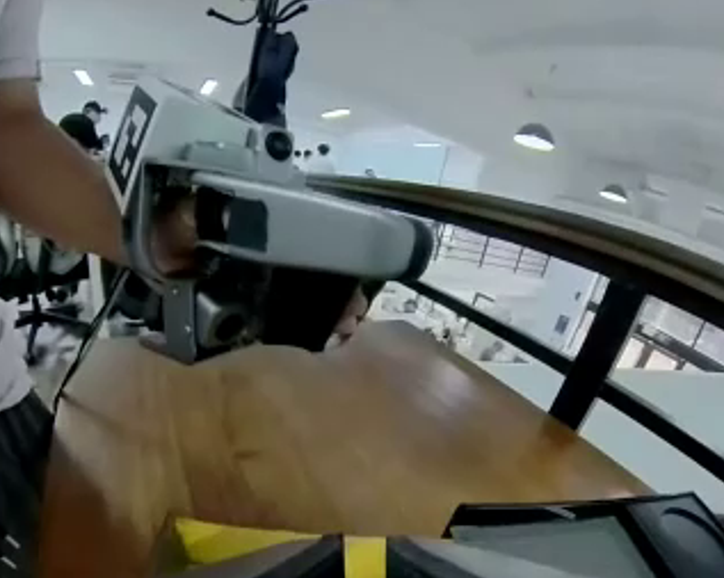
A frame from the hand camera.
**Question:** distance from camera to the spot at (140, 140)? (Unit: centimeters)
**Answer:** From where the picture was taken, the spot at (140, 140) is about 16.0 centimeters away.

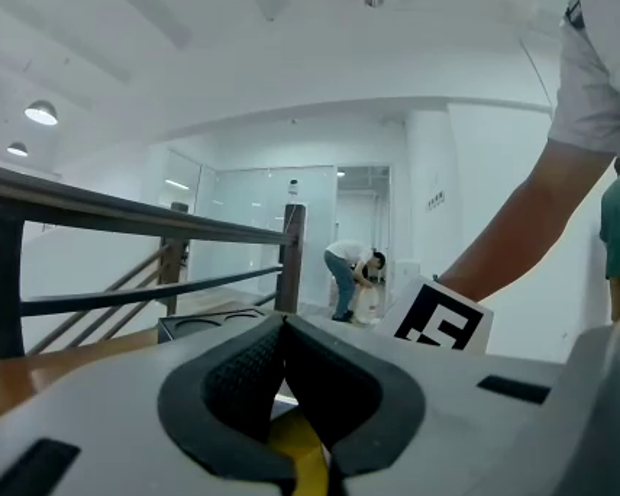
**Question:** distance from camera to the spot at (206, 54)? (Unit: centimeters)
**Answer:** From where the picture was taken, the spot at (206, 54) is about 218.3 centimeters away.

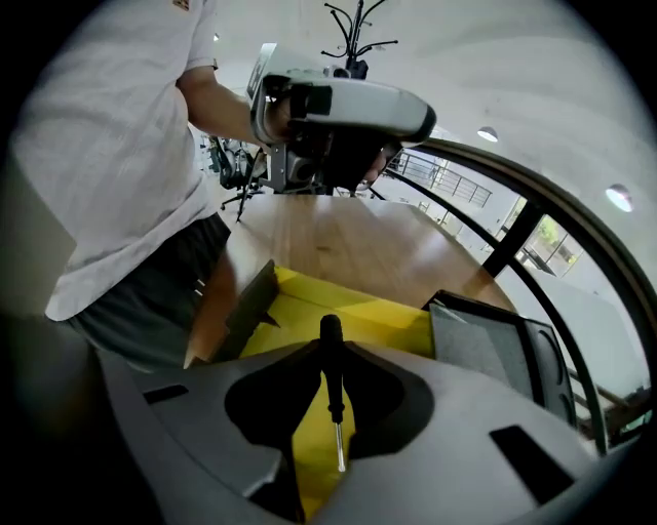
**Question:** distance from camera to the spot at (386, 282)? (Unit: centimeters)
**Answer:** From where the picture was taken, the spot at (386, 282) is about 23.5 centimeters away.

